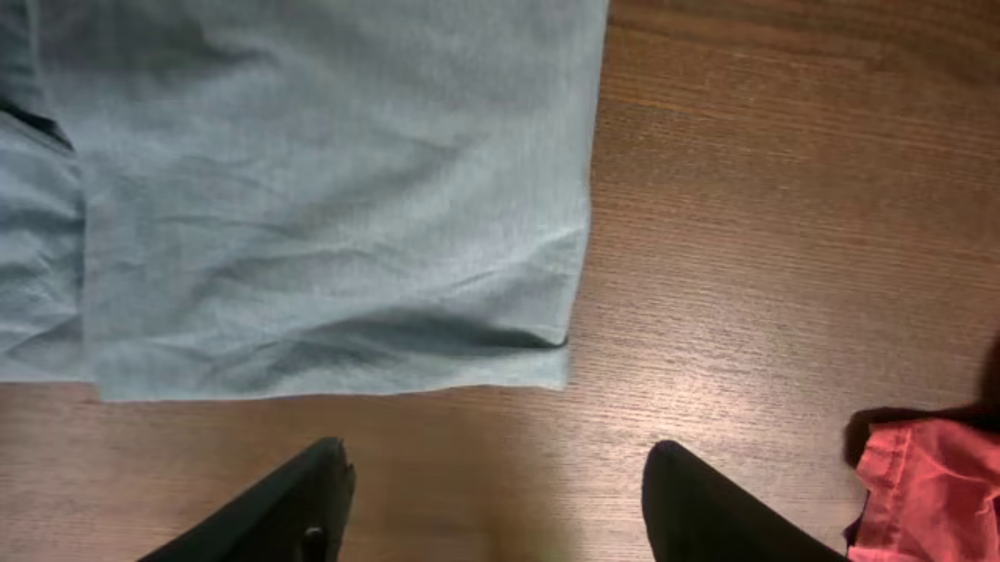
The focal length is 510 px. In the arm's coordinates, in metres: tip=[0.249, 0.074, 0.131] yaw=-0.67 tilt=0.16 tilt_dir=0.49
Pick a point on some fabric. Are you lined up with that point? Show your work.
Fabric: pixel (928, 469)
Where the gripper would land: (477, 271)
Error right in the image ≈ 0.226 m
Error up in the image ≈ -0.102 m
Image right, in the arm's axes = (cos(yaw), sin(yaw)) = (cos(-0.67), sin(-0.67)) = (0.784, -0.621)
Image up, in the arm's axes = (-sin(yaw), cos(yaw)) = (0.621, 0.784)
Move = error right × image right + error up × image up = 0.226 × (0.784, -0.621) + (-0.102) × (0.621, 0.784) = (0.114, -0.220) m
Target = tip + move = (0.249, 0.074) + (0.114, -0.220) = (0.363, -0.146) m
Length of the move = √(0.114² + (-0.220)²) = 0.248 m
Lined up (within 0.02 m)? 0.248 ≥ 0.02, so no
